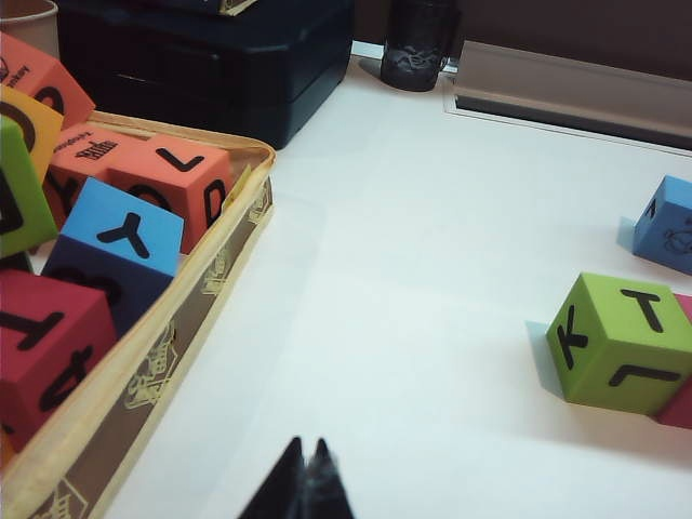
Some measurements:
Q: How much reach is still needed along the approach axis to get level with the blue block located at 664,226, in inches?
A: 10.6 in.
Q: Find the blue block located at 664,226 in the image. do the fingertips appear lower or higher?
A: Lower.
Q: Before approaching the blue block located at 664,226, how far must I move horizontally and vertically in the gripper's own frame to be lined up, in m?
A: Right by 0.236 m, down by 0.076 m.
